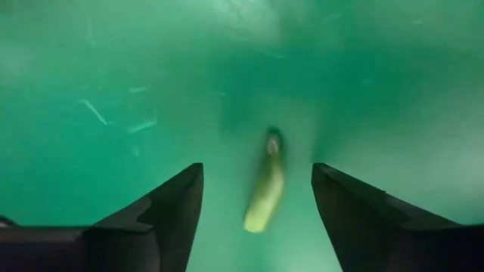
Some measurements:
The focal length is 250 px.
Sanity check: how long is the small yellow-green chili at (264, 198) really?
I'd say 2 inches.

please estimate depth for the small yellow-green chili at (264, 198)
I'd estimate 5 inches.

